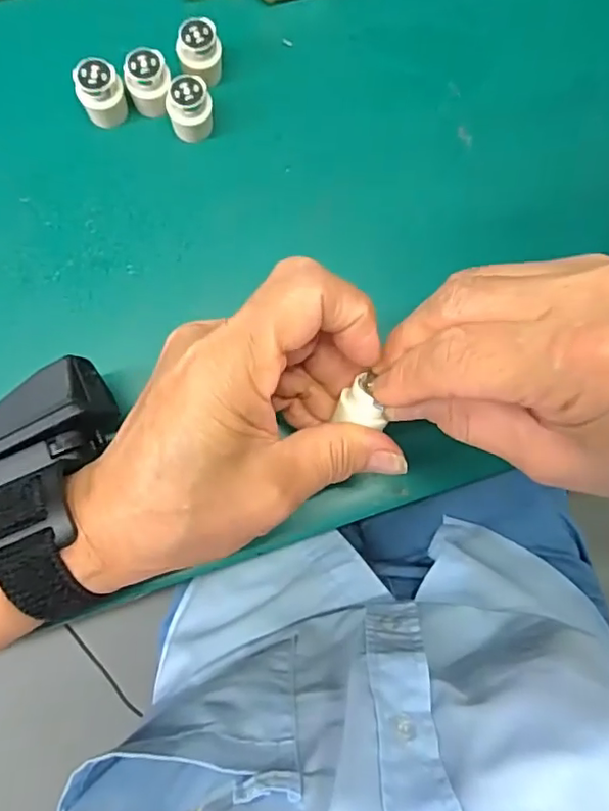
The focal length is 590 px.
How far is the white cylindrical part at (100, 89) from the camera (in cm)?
28.2
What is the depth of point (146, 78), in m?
0.276
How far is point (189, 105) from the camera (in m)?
0.276
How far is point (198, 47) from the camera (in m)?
0.279
